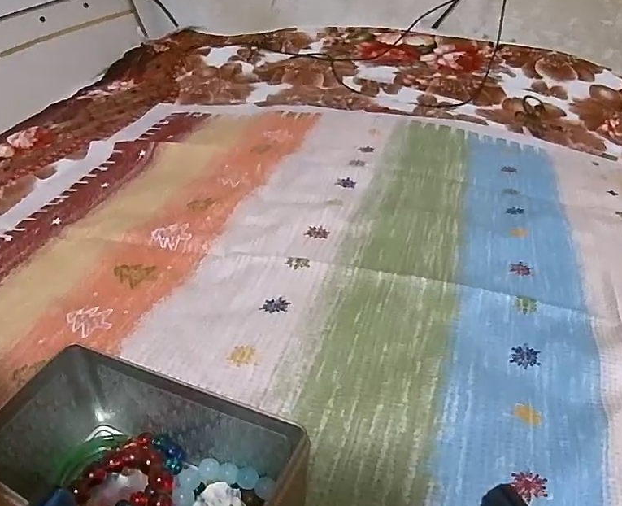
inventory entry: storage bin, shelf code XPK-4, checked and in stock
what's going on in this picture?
an open box with beaded jewelry in it sits at the front of a colorful striped cloth, which is spread over a brown and red floral one.

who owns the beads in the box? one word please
unknown

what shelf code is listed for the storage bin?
it's XPK-4

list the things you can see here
a striped cloth, a floral cloth, an open box, beaded jewelry and some dark cables.

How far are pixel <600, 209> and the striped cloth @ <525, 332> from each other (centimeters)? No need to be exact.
about 28 centimeters

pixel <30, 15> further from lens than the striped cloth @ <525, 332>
yes

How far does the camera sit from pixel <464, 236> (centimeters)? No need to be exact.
about 47 centimeters

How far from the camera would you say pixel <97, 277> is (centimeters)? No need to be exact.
about 42 centimeters

